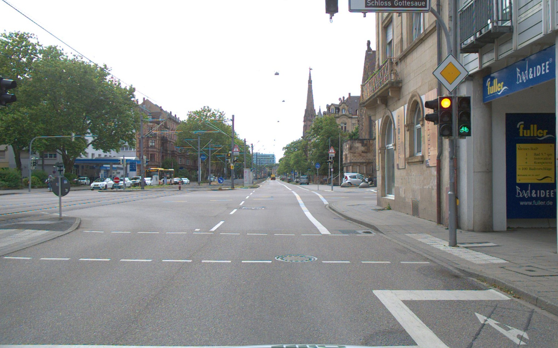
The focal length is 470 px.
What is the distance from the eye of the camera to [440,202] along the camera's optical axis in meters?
13.5

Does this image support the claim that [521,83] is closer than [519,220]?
Yes

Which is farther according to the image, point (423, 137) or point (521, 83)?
point (423, 137)

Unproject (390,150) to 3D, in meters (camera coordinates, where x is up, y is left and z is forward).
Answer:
(0.87, -4.83, 21.11)

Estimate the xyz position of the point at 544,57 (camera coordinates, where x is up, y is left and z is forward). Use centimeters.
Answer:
(219, -526, 946)

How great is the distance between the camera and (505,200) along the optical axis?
12265 millimetres

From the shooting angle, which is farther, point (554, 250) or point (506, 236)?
point (506, 236)

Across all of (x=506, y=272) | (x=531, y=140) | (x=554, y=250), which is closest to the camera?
(x=506, y=272)

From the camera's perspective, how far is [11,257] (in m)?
8.12

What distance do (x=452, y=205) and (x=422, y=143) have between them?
9.89 feet

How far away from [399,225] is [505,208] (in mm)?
2789

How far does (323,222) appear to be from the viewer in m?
15.8

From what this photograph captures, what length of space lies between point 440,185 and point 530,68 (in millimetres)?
4414

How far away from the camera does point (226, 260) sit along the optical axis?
817 centimetres

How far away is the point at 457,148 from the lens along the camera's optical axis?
12783 mm

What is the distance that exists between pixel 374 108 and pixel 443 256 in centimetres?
1424

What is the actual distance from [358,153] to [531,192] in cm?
6019

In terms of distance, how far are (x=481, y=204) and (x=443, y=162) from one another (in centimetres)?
178

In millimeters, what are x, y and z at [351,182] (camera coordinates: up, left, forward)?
(-1506, -9318, 64262)

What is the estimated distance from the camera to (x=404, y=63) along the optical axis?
17360 millimetres

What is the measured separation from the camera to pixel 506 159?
12.3m

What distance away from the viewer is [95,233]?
38.7 ft

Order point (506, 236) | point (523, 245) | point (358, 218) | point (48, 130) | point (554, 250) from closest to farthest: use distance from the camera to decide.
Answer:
point (554, 250) → point (523, 245) → point (506, 236) → point (358, 218) → point (48, 130)
